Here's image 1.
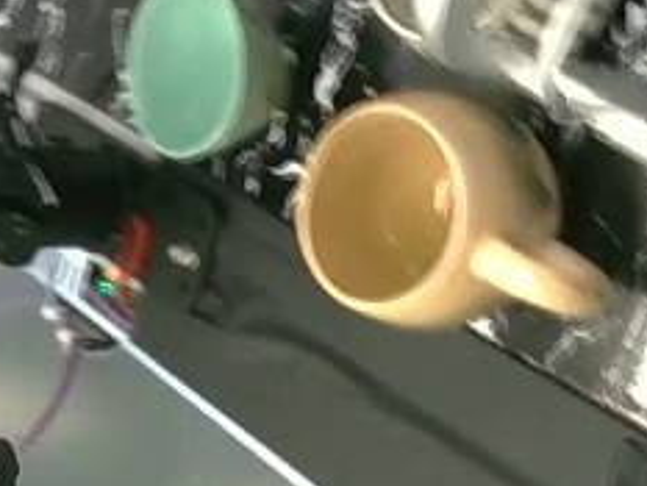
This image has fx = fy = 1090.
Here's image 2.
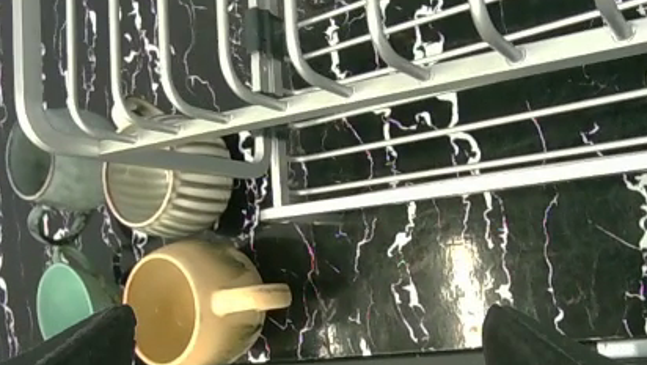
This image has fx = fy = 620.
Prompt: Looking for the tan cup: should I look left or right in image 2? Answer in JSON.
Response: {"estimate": "left"}

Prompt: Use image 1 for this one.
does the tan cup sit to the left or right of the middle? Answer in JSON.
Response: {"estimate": "right"}

